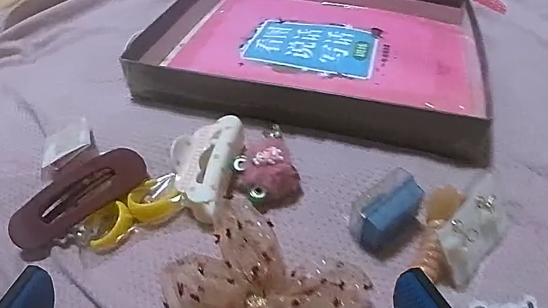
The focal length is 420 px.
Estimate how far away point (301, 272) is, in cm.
22.0
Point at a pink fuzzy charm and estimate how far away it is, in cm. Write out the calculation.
Pixel: (267, 177)
Edges: (236, 183), (291, 159)
Apparent size = sqrt((291 - 236)^2 + (183 - 159)^2) = 60 px
Actual size ≈ 3.9 cm
Depth = focal length * actual size / apparent size = 420 * 3.9 / 60 = 27.3 cm
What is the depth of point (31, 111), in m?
0.366
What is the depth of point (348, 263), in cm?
21.7
